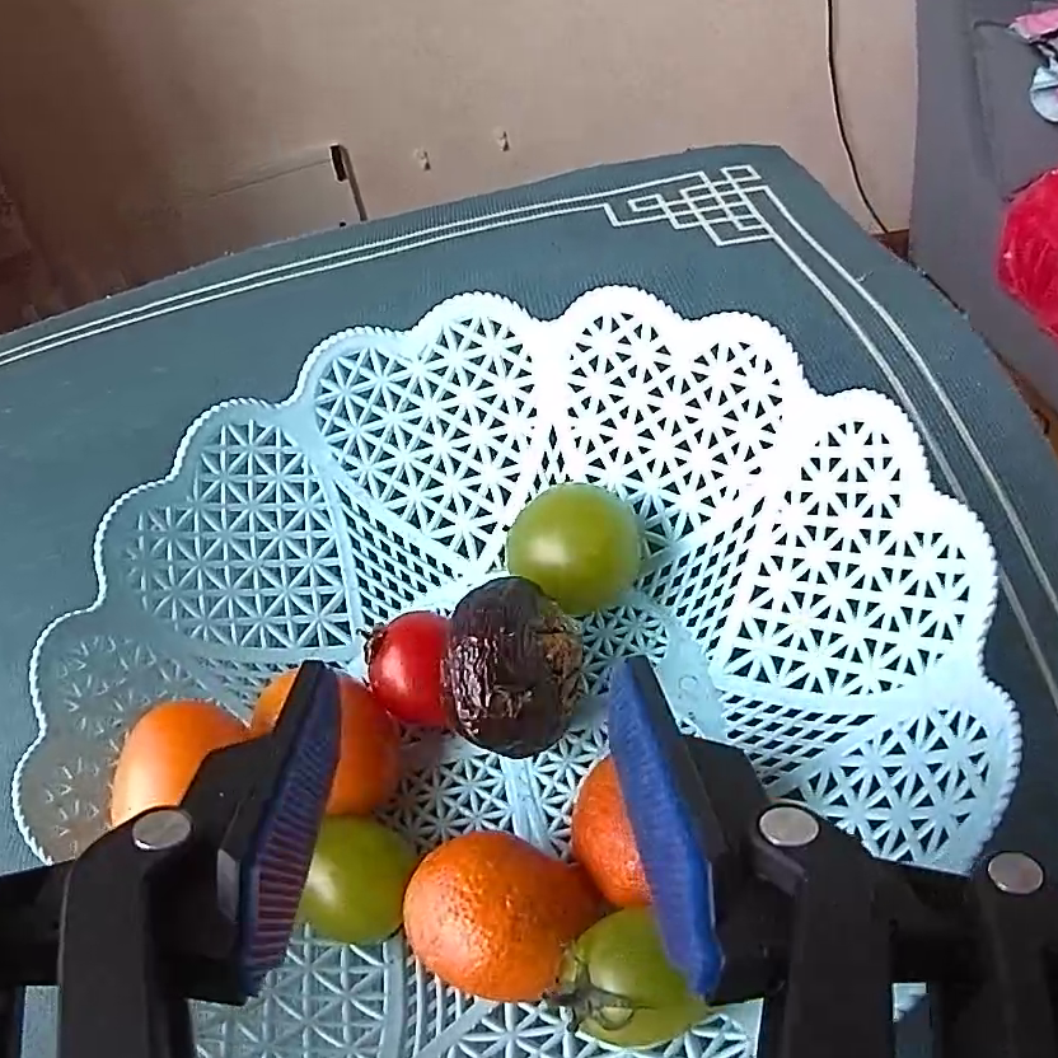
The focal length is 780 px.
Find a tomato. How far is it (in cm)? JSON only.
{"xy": [407, 652], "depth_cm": 18.1}
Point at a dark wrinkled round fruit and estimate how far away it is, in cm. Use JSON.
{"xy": [514, 647], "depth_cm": 16.6}
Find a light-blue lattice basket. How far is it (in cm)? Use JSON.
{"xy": [810, 607], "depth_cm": 17.3}
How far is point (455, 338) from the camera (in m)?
0.225
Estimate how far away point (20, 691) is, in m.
0.233
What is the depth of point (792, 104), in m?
1.267
